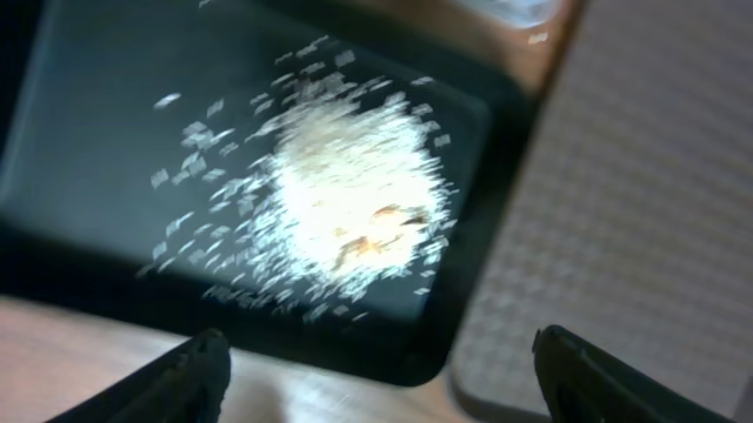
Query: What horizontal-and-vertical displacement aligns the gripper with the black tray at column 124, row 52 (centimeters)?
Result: left 13 and up 6
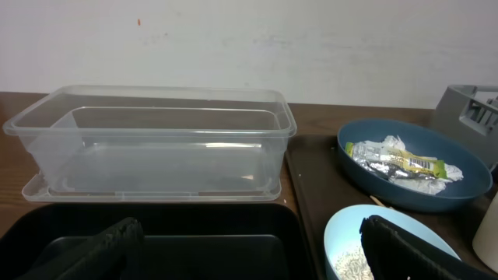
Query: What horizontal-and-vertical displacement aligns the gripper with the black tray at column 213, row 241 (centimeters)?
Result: left 4 and down 15
